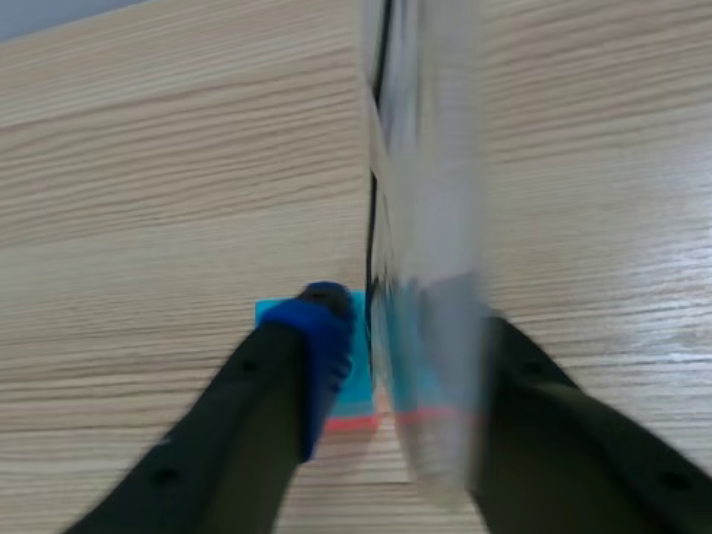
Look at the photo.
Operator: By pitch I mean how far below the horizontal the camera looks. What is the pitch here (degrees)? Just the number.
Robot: 60
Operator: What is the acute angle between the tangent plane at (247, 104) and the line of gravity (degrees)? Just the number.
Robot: 90
